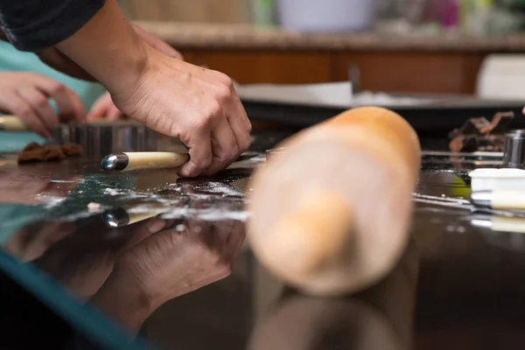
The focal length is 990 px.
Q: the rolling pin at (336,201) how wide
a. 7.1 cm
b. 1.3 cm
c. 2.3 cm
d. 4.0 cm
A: a
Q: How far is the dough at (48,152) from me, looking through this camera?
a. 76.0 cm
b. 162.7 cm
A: a
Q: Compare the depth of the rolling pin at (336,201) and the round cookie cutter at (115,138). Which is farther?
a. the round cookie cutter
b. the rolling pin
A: a
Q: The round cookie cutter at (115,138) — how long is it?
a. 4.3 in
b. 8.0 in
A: a
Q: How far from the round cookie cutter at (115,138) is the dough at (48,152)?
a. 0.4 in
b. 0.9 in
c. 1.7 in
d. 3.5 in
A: d
